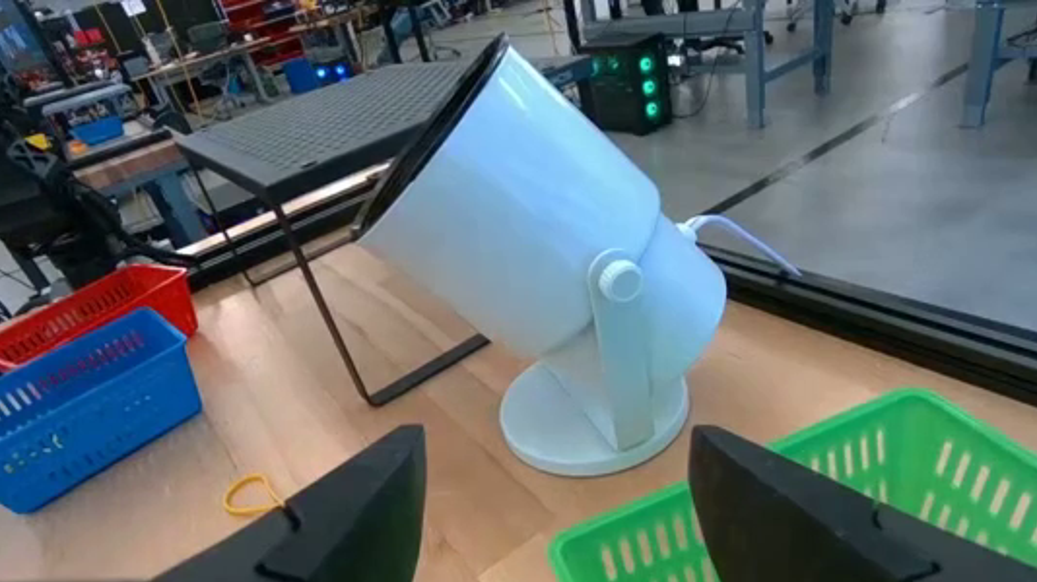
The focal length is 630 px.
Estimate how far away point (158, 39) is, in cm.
366.1
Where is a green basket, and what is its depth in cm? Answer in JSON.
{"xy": [907, 449], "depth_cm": 23.5}
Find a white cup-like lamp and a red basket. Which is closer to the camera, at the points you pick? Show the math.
White cup-like lamp: at (511, 212), depth ≈ 23.5 cm
Red basket: at (88, 303), depth ≈ 58.4 cm
Depths: 23.5 < 58.4
Closer to the camera: white cup-like lamp
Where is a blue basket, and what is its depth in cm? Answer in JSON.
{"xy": [45, 425], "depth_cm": 38.3}
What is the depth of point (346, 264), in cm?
63.0
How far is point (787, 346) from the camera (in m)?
0.36
